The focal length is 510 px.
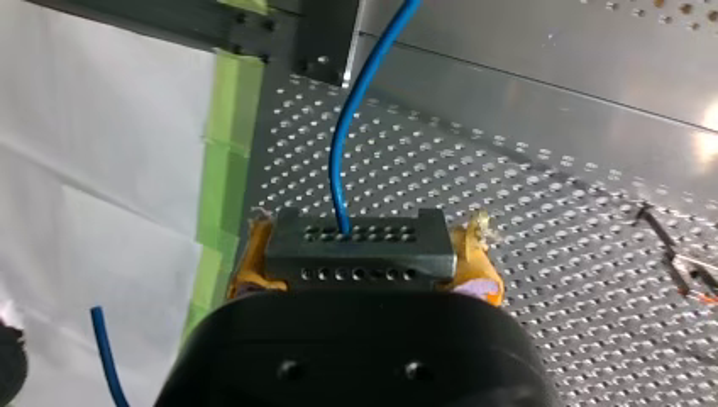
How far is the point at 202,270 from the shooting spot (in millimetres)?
589

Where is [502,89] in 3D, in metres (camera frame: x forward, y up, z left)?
(0.437, 0.104, -0.125)

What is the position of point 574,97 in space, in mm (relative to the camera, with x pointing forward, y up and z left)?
(423, 93, -181)

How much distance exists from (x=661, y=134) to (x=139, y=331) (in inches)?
24.27

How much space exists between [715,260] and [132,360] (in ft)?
2.183

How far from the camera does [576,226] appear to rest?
0.456 meters

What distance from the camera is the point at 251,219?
549 mm

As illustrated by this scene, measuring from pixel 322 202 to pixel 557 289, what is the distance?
0.242 m

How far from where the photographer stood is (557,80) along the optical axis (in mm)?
423

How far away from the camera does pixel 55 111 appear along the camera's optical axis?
58.3 centimetres

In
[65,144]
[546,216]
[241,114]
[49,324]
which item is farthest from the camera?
[49,324]

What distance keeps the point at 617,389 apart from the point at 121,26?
2.009ft

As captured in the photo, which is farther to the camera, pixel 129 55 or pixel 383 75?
pixel 129 55

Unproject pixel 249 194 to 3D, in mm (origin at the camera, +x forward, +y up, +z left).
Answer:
(539, 16, 114)

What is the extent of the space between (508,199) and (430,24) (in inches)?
6.68

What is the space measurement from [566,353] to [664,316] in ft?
0.305

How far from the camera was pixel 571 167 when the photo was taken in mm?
442

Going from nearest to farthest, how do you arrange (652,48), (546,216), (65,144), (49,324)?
(652,48), (546,216), (65,144), (49,324)

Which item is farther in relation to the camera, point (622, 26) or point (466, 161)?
point (466, 161)

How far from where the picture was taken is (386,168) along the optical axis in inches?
19.29

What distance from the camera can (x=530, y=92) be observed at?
1.416 feet

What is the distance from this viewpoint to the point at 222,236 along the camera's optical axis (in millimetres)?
566
